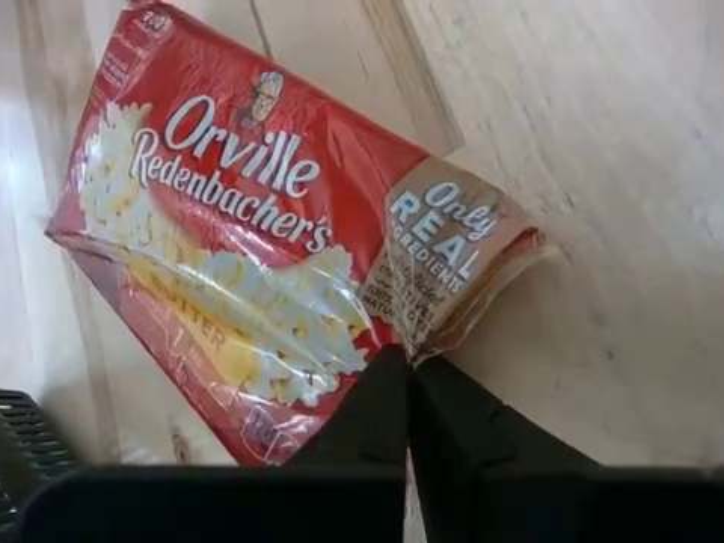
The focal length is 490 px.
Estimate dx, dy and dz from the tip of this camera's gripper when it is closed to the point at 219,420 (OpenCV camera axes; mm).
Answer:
(-46, 17, 12)

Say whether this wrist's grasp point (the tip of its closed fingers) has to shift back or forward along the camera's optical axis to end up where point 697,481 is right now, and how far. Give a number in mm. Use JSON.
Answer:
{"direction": "back", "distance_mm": 75}

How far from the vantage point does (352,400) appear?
76 mm

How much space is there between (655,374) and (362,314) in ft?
0.19

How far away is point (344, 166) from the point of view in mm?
110

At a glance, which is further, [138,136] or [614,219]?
[138,136]

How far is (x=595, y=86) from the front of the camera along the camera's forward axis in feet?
0.34

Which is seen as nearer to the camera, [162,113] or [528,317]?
[528,317]

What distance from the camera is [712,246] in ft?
0.29

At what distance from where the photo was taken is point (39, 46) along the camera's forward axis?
9.64 inches

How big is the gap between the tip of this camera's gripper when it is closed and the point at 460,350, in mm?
14

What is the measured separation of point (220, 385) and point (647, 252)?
10.1 centimetres

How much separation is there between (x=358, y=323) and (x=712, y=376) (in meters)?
0.07

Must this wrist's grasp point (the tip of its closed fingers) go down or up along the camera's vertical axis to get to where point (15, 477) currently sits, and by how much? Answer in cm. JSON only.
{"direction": "down", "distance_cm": 5.0}

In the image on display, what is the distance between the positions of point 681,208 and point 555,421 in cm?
4.9

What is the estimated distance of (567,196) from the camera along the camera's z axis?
0.10m

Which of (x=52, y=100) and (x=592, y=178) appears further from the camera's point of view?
(x=52, y=100)

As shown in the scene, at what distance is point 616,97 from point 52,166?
237 millimetres

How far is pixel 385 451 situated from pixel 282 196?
7.2 centimetres

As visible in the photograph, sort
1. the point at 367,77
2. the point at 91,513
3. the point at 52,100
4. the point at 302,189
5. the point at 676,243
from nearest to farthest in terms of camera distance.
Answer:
the point at 91,513, the point at 676,243, the point at 302,189, the point at 367,77, the point at 52,100

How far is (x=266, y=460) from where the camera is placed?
0.12 metres

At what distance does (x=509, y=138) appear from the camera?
11.2cm

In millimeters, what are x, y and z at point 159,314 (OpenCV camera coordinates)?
(-56, 12, 135)

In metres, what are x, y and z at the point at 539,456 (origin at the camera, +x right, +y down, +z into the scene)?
(0.022, 0.023, 0.060)

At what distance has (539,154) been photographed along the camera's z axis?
4.27 inches

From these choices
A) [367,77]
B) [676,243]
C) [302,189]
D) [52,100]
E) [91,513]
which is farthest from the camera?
[52,100]

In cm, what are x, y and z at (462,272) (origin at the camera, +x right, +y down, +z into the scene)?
(2.0, 0.0, 9.6)
